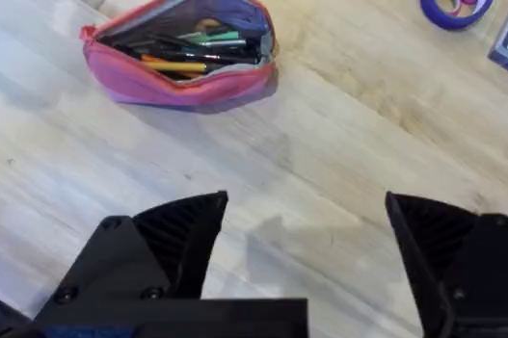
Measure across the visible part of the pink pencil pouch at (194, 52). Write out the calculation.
Physical size ~ 21.0 cm
Edges: (84, 52), (272, 52)
Apparent size = 272 - 84 = 188 px
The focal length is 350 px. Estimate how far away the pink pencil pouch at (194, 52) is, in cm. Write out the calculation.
Depth = focal length * physical size / apparent size = 350 * 21.0 / 188 = 39.1 cm
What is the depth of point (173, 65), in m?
0.424
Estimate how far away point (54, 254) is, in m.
0.429
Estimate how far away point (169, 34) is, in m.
0.430
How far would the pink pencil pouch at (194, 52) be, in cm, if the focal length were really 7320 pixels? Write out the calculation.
Depth = focal length * physical size / apparent size = 7320 * 21.0 / 188 = 817.7 cm
